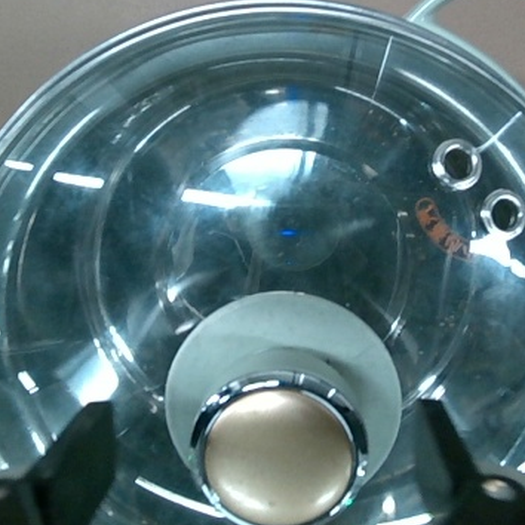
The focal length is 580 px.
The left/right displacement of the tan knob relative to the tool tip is 0.5 centimeters right.
